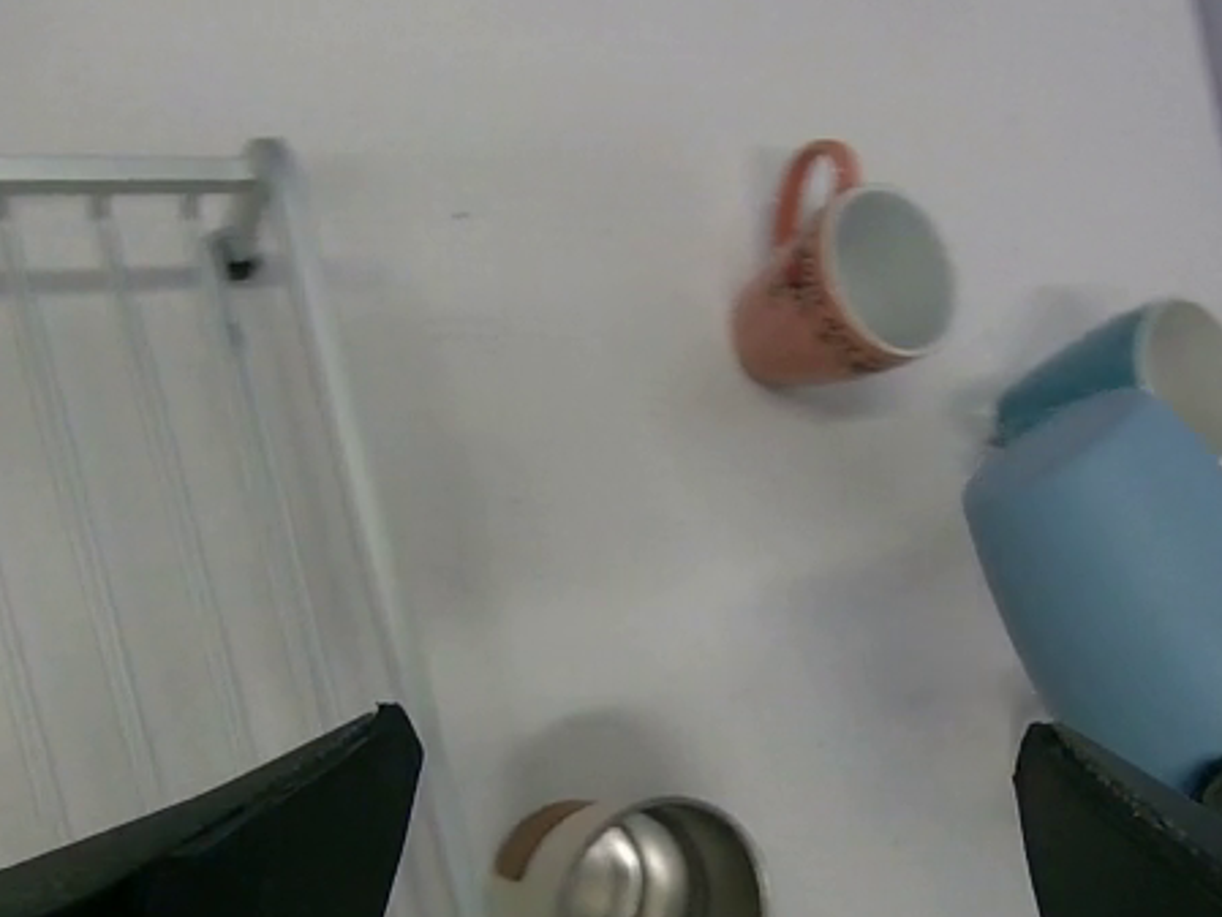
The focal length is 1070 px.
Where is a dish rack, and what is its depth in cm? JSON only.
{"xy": [145, 591], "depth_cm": 33.8}
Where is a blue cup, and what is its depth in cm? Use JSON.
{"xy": [1168, 349], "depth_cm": 51.2}
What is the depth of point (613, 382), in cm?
43.8
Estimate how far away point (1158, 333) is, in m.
0.502
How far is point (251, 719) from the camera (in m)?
0.352
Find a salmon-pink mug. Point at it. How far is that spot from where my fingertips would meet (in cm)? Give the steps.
Where the fingertips would meet: pixel (712, 740), depth ≈ 14.9 cm
Salmon-pink mug: pixel (883, 281), depth ≈ 44.5 cm
Ahead = object depth - fingertip depth = 44.5 - 14.9 = 29.6 cm
Right of the fingertips ≈ 5.9 cm
Down from the fingertips ≈ -15.7 cm
Distance = √(ahead² + right² + down²) = √(29.6² + 5.9² + (-15.7)²) = 34.0 cm
